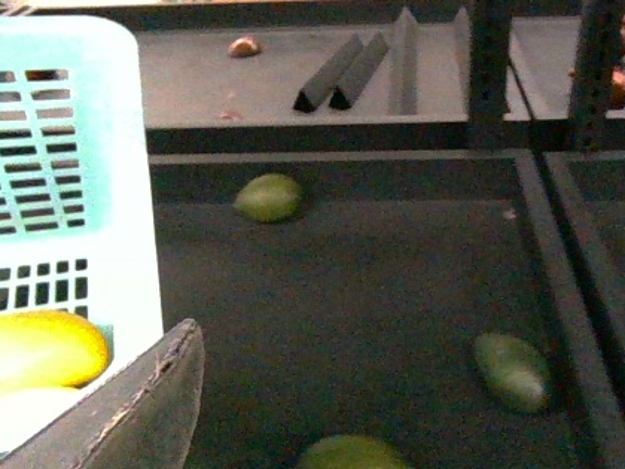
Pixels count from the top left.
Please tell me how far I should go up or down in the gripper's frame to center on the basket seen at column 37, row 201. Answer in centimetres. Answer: 14.4 centimetres down.
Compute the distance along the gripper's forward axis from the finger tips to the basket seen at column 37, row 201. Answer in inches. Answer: 12.2 inches.
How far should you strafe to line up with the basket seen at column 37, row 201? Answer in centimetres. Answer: 27.9 centimetres to the left.
